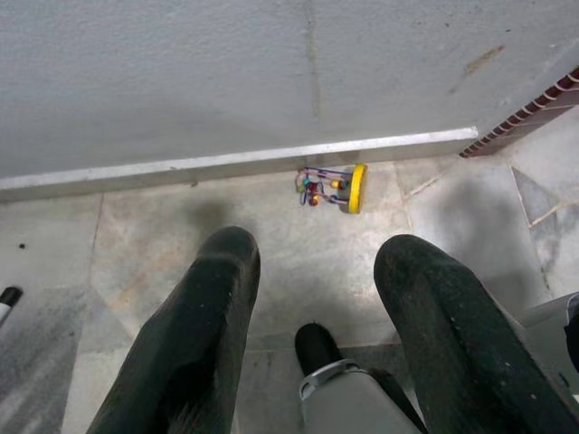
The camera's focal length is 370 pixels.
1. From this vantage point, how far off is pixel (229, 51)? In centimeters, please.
It's about 32.0 centimeters away.
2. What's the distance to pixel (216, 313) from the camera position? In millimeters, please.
The depth is 63 millimeters.
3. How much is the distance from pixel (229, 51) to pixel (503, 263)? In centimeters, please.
approx 59.2 centimeters
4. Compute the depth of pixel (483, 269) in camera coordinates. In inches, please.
Roughly 25.7 inches.
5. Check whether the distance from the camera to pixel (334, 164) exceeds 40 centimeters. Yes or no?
Yes
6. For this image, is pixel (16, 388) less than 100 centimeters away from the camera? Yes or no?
Yes
